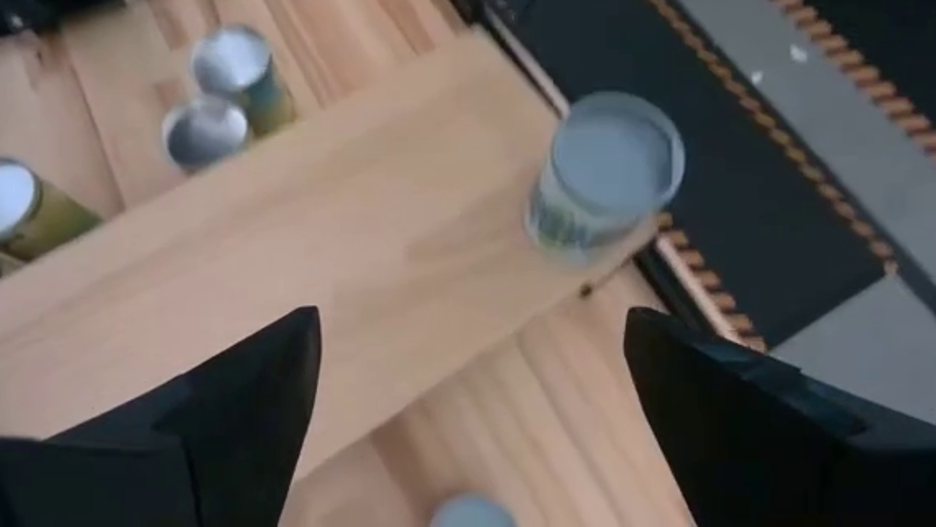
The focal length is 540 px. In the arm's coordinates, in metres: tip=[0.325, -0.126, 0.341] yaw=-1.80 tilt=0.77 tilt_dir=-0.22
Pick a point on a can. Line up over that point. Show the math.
Can: pixel (10, 212)
Going straight down, the gripper lands at: (445, 432)
Error right in the picture: about -0.322 m
Error up in the picture: about 0.145 m
Picture right, in the arm's axes = (cos(yaw), sin(yaw)) = (cos(-1.80), sin(-1.80)) = (-0.227, -0.974)
Picture up, in the arm's axes = (-sin(yaw), cos(yaw)) = (0.974, -0.227)
Move = error right * picture right + error up * picture up = -0.322 * (-0.227, -0.974) + 0.145 * (0.974, -0.227) = (0.214, 0.281) m
Goal = tip + move = (0.325, -0.126) + (0.214, 0.281) = (0.539, 0.155) m
Length of the move = sqrt(0.214^2 + 0.281^2) = 0.353 m
Already lined up (within 0.02 m)? 0.353 >= 0.02, so no
